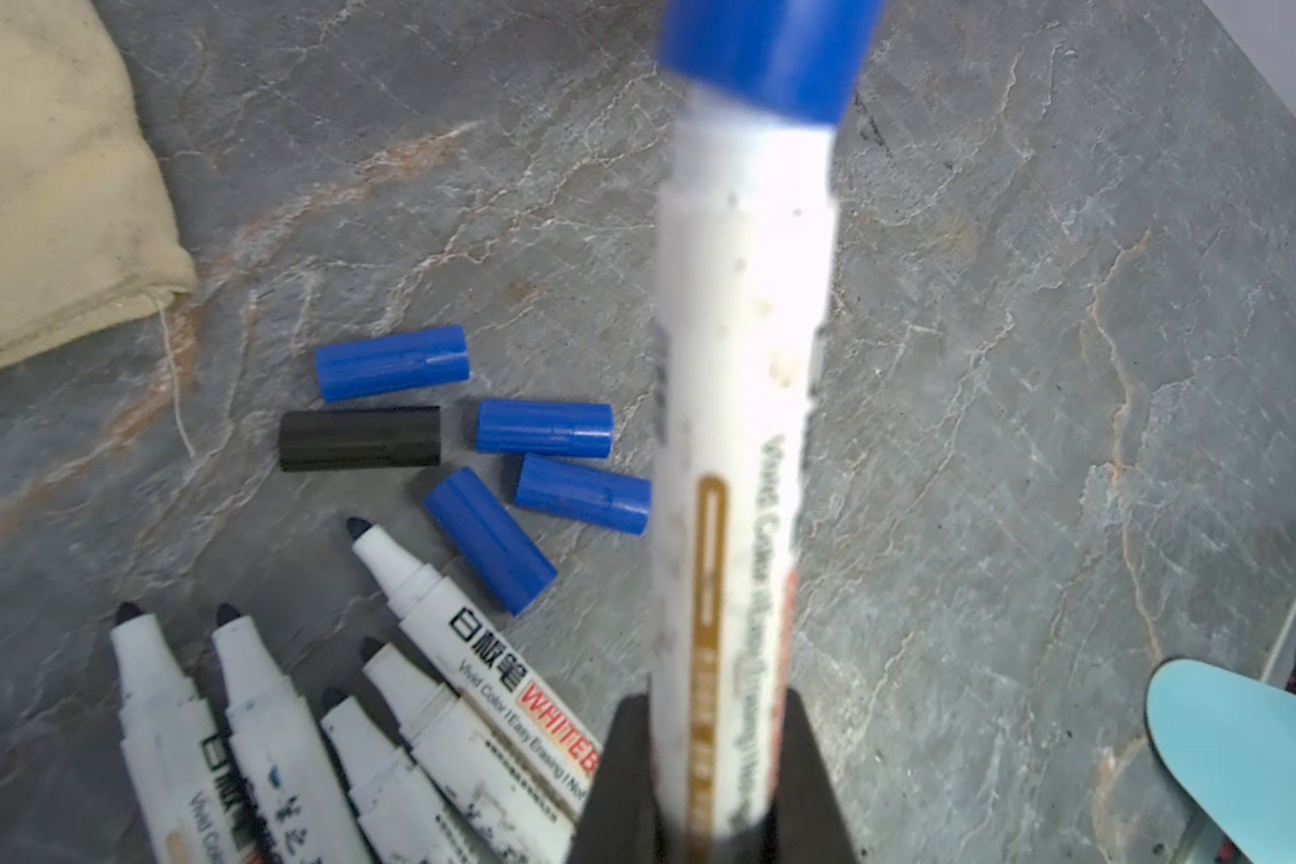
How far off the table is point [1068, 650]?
0.0 cm
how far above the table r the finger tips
7.8 cm
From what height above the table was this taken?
17.8 cm
